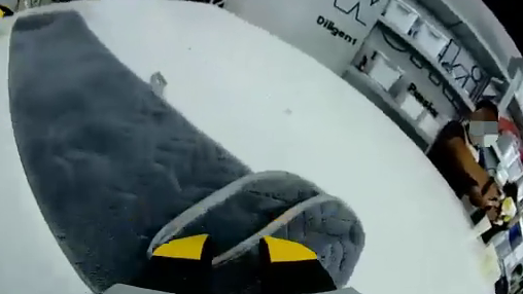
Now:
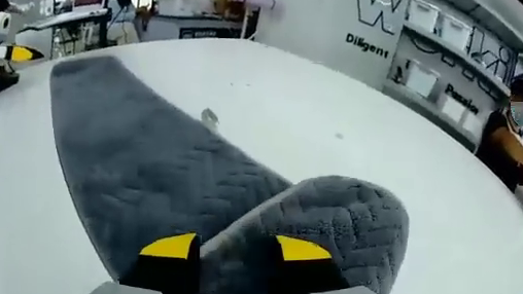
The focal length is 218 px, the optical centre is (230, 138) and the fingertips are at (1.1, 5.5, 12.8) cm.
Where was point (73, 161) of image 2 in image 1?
[24, 118]
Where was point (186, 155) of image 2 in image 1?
[132, 119]
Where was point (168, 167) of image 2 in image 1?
[113, 129]
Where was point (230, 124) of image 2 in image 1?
[179, 90]
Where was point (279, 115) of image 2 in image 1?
[230, 86]
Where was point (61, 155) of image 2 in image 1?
[13, 112]
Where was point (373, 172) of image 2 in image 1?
[317, 155]
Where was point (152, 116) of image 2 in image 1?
[105, 77]
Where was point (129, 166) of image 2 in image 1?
[77, 126]
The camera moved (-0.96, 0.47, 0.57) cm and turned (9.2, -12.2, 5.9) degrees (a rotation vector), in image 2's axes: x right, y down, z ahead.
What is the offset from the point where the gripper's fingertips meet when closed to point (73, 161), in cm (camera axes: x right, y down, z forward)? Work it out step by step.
In image 1: (24, 118)
Lens distortion: too large to triangulate
Estimated depth: about 18.0 cm
Right of the camera: about -16.1 cm
Down from the camera: about 2.4 cm
From the fingertips = (right, down, depth) - fingertips = (-16.1, 2.4, 18.0) - (1.1, 5.5, 12.8) = (-17.2, -3.1, 5.2) cm
Is that point where the fingertips would close? no
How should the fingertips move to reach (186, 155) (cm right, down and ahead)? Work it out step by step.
In image 1: (132, 119)
Lens distortion: small
With the camera's turn undone = (132, 119) rotated by (-9.2, 12.2, -5.9) degrees = (184, 161)
Parallax in y = 161 - 155 = 6 px, too small to triangulate
Estimated depth: about 21.3 cm
Right of the camera = (x - centre x) * depth / focal length = (186 - 230) * 21.3 / 218 = -4.3 cm
Down from the camera = (y - centre y) * depth / focal length = (155 - 138) * 21.3 / 218 = 1.7 cm
From the fingertips = (right, down, depth) - fingertips = (-4.3, 1.7, 21.3) - (1.1, 5.5, 12.8) = (-5.4, -3.8, 8.5) cm
Is that point where the fingertips would close? no
